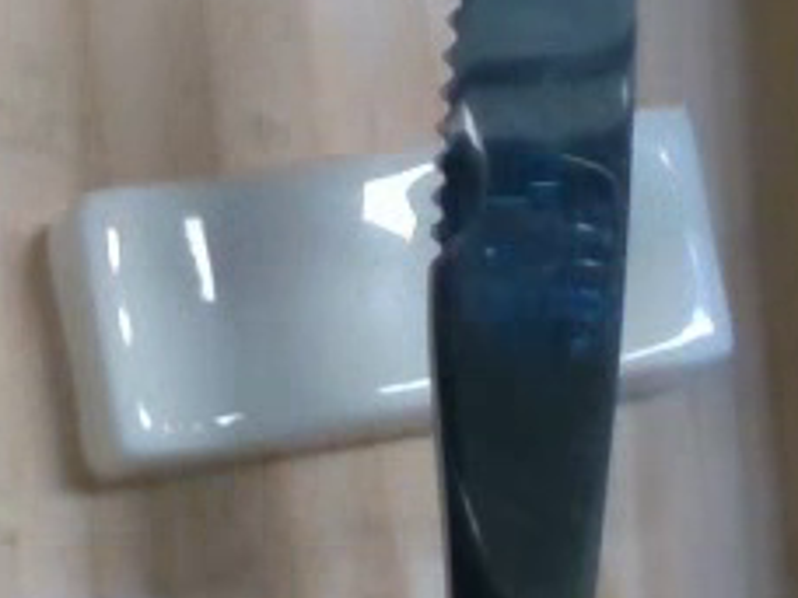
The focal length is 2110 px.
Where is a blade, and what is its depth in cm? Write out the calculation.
Location: (530, 264)
Opposite edges: (444, 200), (625, 212)
Size in the image = √((625 − 444)² + (212 − 200)²) = 181 px
True size ≈ 1.4 cm
Distance from the camera = focal length × true size / size in the image = 2110 × 1.4 / 181 = 16.3 cm
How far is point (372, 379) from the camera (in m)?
0.243
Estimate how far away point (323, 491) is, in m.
0.256
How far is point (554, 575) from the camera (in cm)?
17.3
